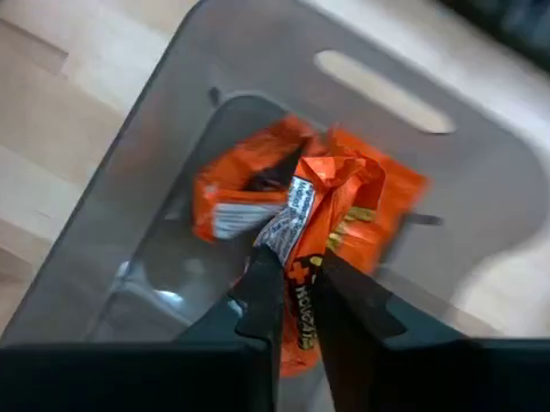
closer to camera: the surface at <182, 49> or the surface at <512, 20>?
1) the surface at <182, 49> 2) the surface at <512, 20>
1
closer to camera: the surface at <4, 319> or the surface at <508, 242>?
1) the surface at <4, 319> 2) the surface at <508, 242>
1
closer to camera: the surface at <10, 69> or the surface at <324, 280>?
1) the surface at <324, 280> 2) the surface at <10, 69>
1
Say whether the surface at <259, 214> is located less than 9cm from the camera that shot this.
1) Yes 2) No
2
